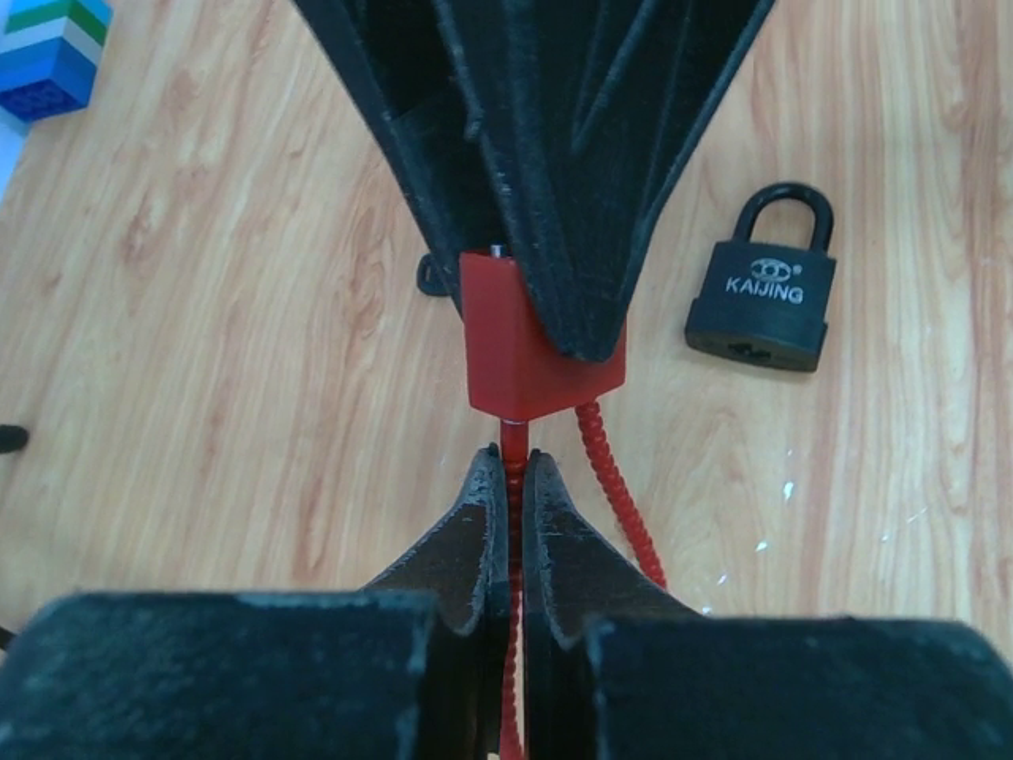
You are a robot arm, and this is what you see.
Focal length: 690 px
Query: Sweeping your eyes right to left across the picture, which one do you see second, the black padlock at column 757, row 309 or the red lock at column 529, row 383?
Result: the red lock
Query: After spinning the image a full circle, would the black padlock at column 757, row 309 lie left or right of centre?
Result: right
Query: Would `dist(the red lock at column 529, row 383) < dist(the black padlock at column 757, row 309)` evaluate to true, with dist measured from the camera?
Result: yes
